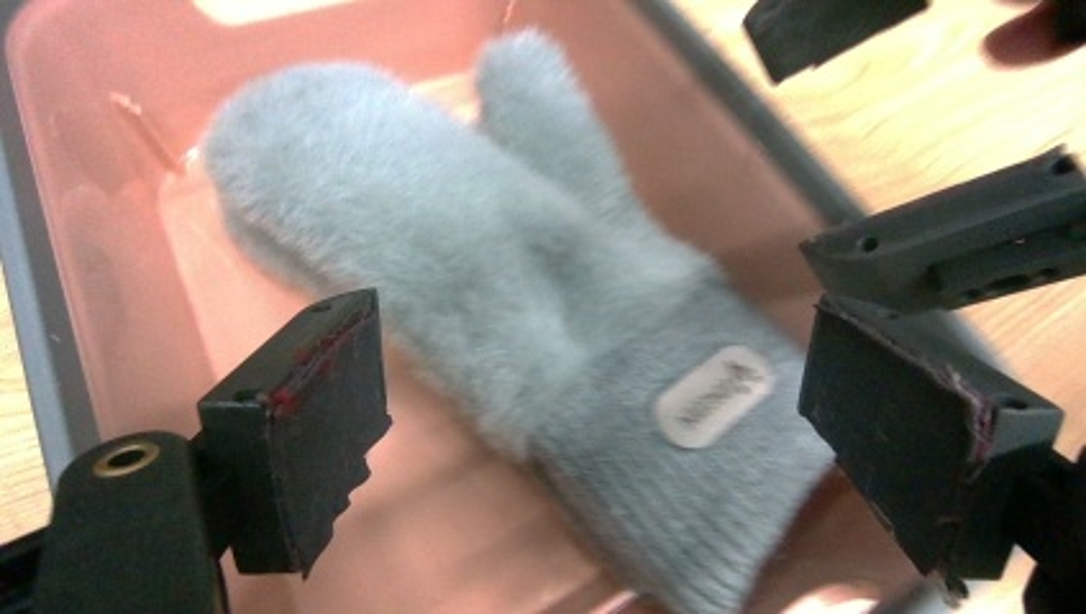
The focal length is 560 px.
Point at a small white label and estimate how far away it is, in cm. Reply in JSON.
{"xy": [715, 395], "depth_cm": 14.2}
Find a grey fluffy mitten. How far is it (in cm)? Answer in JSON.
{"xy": [513, 280], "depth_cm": 14.8}
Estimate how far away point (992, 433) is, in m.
0.061
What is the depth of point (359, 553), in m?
0.172
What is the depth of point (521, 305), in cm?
14.7
